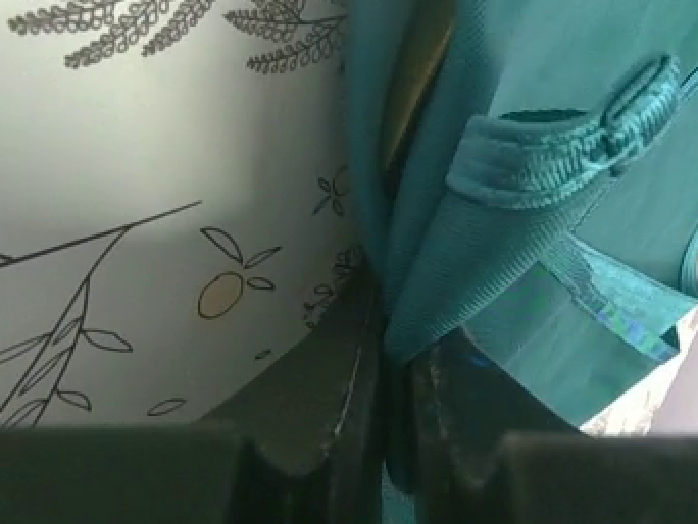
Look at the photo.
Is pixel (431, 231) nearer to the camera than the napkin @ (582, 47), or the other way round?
I'd say pixel (431, 231).
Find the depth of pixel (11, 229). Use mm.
Pixel (11, 229) sits about 88 millimetres away.
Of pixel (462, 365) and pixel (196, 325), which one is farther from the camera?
Pixel (196, 325) lies farther out.
